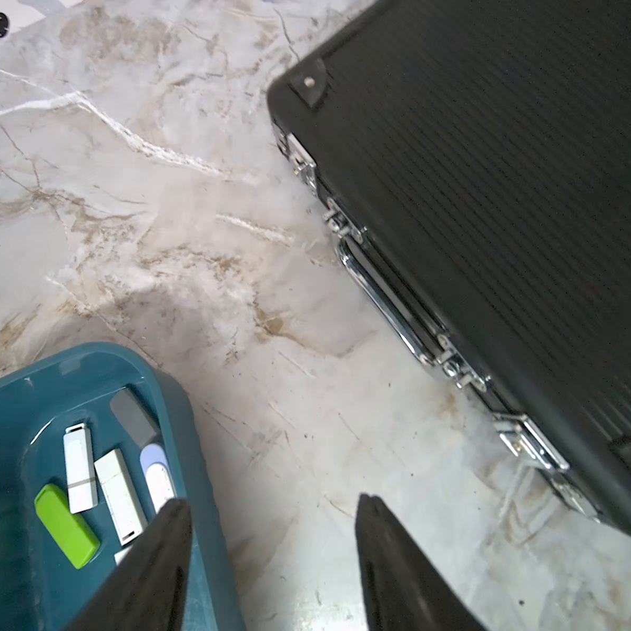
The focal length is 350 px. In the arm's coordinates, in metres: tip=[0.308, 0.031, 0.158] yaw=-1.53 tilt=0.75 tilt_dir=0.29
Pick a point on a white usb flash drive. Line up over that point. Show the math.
White usb flash drive: at (81, 478)
Where the gripper would land: (326, 457)
Error right in the image ≈ -0.171 m
Error up in the image ≈ -0.018 m
Image right, in the arm's axes = (cos(yaw), sin(yaw)) = (cos(-1.53), sin(-1.53)) = (0.041, -0.999)
Image up, in the arm's axes = (-sin(yaw), cos(yaw)) = (0.999, 0.041)
Move = error right × image right + error up × image up = -0.171 × (0.041, -0.999) + (-0.018) × (0.999, 0.041) = (-0.025, 0.170) m
Target = tip + move = (0.308, 0.031) + (-0.025, 0.170) = (0.283, 0.201) m
Length of the move = √((-0.025)² + 0.170²) = 0.172 m
Lined up before moving (within 0.02 m)? 0.172 ≥ 0.02, so no
